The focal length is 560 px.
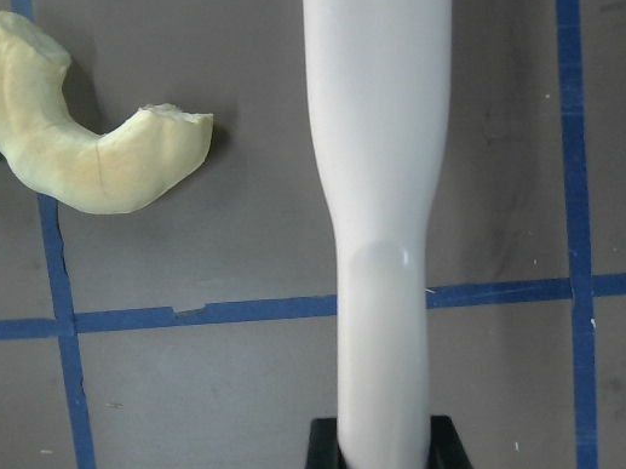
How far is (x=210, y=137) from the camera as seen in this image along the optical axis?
0.249 m

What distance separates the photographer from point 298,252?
261 mm

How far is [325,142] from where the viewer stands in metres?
0.154

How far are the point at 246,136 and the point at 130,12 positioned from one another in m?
0.076

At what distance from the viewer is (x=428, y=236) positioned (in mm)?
253

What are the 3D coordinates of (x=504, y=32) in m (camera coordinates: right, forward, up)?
(0.082, 0.240, 0.087)

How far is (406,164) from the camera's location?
0.483ft

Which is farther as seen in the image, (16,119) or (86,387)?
(86,387)

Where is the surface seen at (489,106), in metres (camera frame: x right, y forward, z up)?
(0.077, 0.244, 0.056)

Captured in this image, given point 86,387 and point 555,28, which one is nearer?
point 555,28

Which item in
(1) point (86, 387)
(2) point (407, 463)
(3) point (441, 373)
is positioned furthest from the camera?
(1) point (86, 387)

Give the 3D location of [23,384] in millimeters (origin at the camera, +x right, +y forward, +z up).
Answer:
(-145, 285, -75)

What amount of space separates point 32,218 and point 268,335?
0.126 m

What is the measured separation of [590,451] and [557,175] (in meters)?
0.130

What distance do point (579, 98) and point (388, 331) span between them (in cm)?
16.1

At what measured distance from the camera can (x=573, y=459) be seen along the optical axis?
25.6cm

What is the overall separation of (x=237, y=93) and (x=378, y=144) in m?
0.128

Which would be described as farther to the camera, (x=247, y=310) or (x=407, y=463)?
(x=247, y=310)

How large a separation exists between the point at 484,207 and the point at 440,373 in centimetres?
8.0

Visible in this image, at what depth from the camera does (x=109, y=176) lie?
24.3 centimetres

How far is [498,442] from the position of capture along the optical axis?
259mm

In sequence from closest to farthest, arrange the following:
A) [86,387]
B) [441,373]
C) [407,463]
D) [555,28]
1. [407,463]
2. [555,28]
3. [441,373]
4. [86,387]

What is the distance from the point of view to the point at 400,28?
0.145m
